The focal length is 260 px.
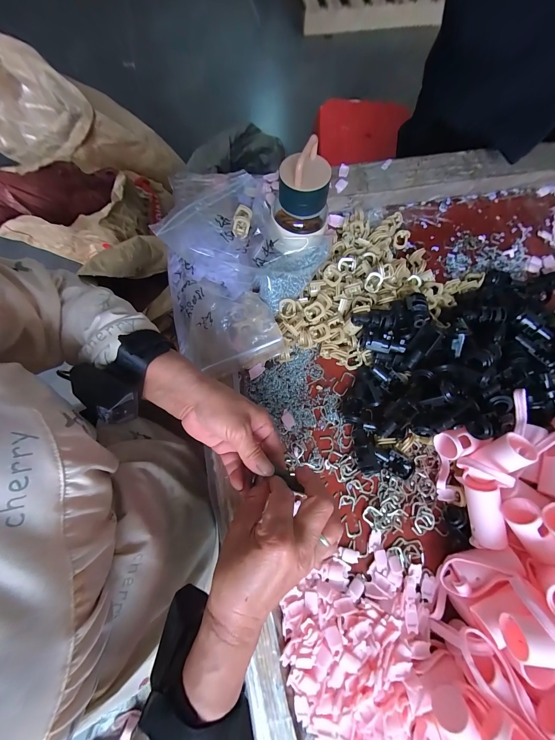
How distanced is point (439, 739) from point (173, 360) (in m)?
0.43

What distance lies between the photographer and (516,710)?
0.734ft

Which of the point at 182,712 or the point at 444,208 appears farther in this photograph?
the point at 444,208

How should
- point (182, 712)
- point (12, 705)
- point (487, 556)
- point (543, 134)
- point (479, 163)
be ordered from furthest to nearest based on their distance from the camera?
point (479, 163) > point (543, 134) > point (487, 556) > point (182, 712) > point (12, 705)

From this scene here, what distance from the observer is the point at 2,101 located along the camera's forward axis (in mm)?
780

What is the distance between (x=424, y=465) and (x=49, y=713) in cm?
36.8

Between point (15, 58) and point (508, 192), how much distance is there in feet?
3.90

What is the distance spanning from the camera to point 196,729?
0.536 feet

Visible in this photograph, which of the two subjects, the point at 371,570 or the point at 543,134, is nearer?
the point at 371,570

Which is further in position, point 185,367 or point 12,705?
point 185,367

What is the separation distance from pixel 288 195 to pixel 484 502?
0.41 meters

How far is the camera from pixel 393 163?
408 mm

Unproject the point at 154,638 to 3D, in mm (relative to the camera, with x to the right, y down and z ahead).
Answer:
(-127, 278, 270)

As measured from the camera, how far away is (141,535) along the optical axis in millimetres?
246

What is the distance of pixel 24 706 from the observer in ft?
0.41

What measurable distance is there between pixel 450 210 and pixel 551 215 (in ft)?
0.56

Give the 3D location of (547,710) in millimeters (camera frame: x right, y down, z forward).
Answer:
(232, 291, 223)

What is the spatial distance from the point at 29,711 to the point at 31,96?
137.6 centimetres

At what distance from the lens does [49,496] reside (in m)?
0.17

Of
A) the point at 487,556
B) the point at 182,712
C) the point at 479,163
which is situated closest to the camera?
the point at 182,712

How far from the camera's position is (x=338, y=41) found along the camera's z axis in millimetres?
1572

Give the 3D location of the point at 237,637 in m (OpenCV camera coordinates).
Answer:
(-0.028, 0.185, 0.181)

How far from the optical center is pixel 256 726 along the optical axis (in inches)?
9.83
